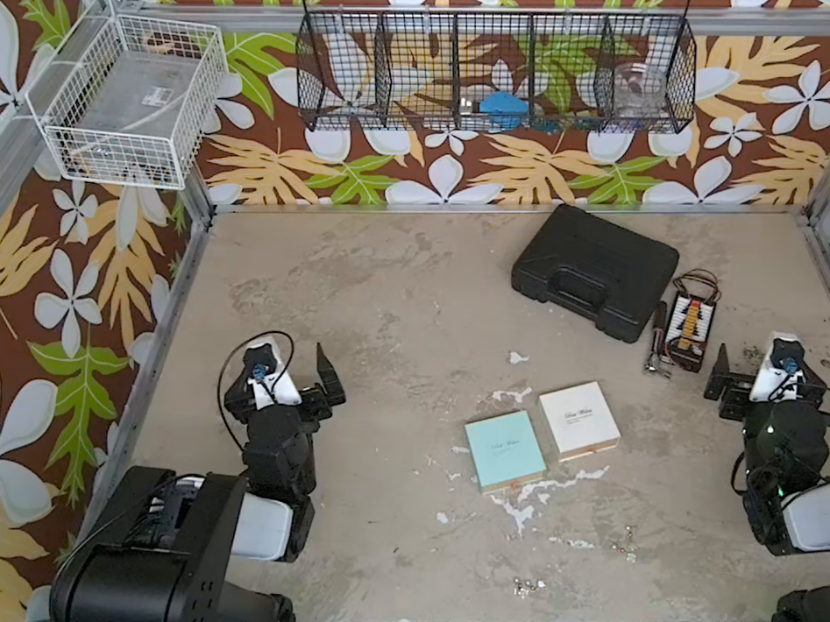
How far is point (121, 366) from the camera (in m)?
1.014
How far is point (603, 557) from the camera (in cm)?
83.9
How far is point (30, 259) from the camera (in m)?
0.790
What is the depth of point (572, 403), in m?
0.944
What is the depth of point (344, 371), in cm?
101.8
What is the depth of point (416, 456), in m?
0.926
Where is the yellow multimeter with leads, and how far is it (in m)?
(698, 289), 1.111 m
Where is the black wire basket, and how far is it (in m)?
(429, 61), 0.994 m
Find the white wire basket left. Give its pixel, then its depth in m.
(127, 102), 0.863 m
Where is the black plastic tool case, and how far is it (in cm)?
(612, 275), 106.3 cm
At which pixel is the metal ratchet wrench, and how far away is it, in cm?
(657, 363), 100.3 cm
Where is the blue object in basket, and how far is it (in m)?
(504, 109), 0.956 m
